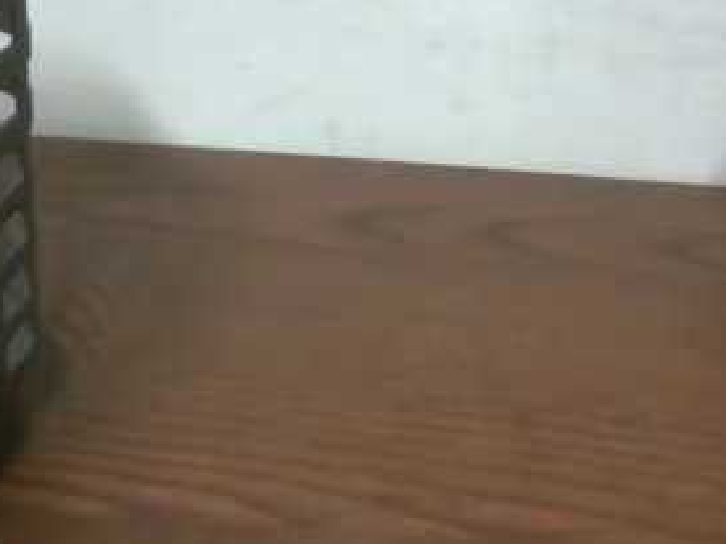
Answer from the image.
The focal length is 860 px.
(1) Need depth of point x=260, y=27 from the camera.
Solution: 569 mm
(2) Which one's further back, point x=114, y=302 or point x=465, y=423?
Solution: point x=114, y=302
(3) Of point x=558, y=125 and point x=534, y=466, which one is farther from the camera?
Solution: point x=558, y=125
